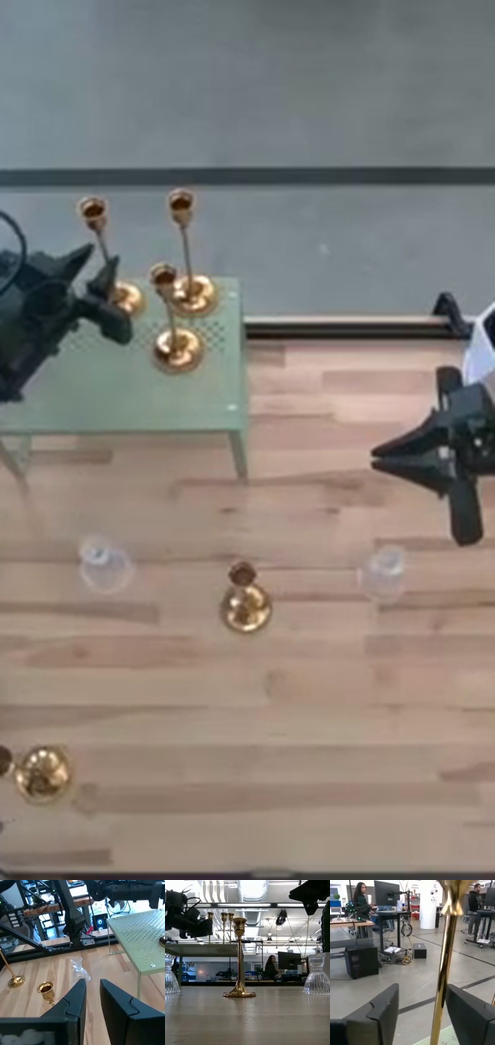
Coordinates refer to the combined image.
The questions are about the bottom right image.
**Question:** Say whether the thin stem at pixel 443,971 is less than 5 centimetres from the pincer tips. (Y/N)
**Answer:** Y.

